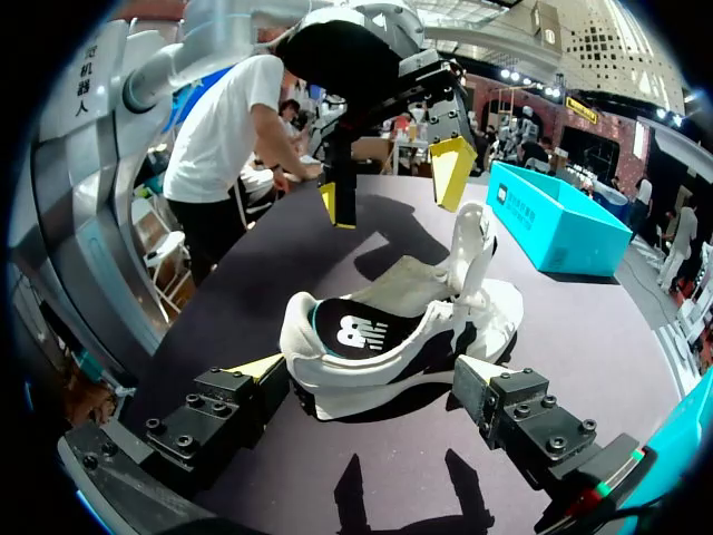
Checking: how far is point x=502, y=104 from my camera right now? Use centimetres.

418.1 cm

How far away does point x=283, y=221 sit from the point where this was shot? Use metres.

0.536 m

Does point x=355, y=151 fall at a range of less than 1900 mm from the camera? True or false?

false

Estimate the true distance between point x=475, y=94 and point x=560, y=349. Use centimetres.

696.4 cm

